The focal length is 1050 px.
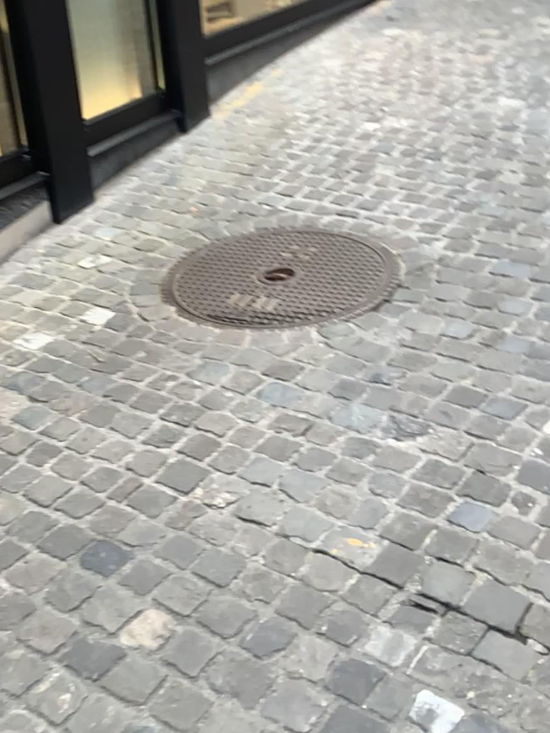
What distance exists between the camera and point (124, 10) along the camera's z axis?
173 inches

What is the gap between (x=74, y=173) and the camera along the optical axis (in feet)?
12.4

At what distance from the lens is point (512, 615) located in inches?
77.9

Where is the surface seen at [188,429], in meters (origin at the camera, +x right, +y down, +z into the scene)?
(-0.21, 0.15, 2.58)

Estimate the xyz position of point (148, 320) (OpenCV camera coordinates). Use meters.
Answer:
(-0.38, -0.14, 3.13)

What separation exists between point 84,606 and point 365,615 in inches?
21.4

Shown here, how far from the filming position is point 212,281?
334cm

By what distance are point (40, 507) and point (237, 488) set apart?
446mm

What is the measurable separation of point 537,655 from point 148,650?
69 cm

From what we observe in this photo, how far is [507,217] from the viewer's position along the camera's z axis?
3.61 metres

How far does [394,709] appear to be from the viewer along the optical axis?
181 cm

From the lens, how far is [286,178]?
161 inches

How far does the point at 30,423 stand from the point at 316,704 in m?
1.16

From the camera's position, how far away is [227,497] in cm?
234

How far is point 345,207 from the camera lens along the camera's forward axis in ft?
12.5

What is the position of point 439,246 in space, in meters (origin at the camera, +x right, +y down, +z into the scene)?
(0.54, -0.39, 3.46)
